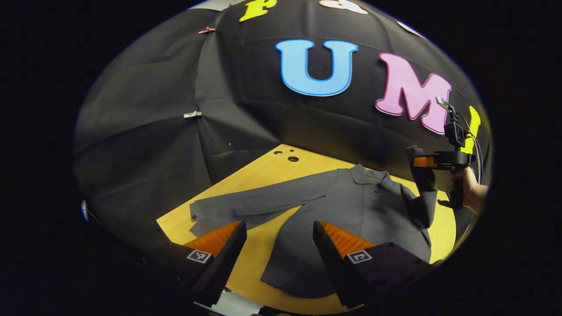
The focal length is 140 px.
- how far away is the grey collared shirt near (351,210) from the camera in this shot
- 371mm
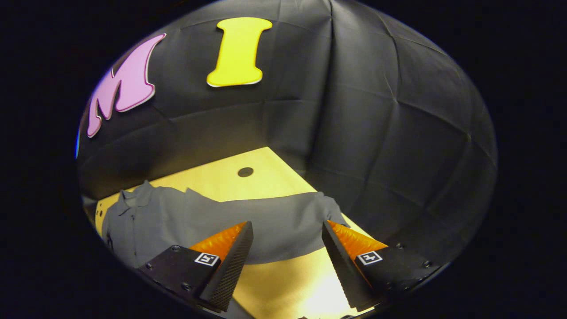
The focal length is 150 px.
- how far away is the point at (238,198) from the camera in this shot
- 354mm
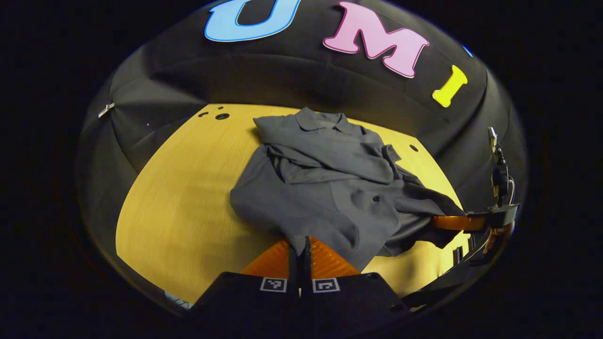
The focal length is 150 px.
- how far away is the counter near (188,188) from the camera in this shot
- 242mm
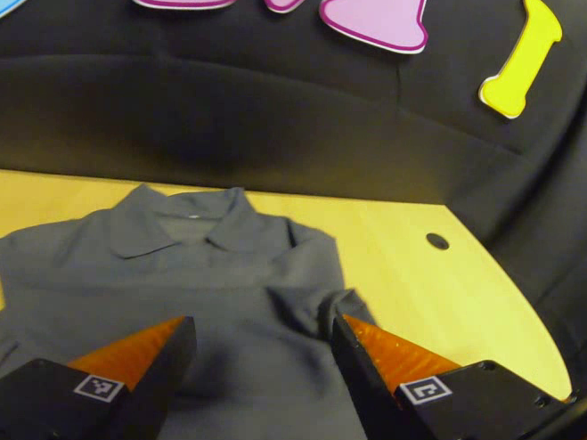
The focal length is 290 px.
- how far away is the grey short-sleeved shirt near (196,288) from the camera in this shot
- 312mm
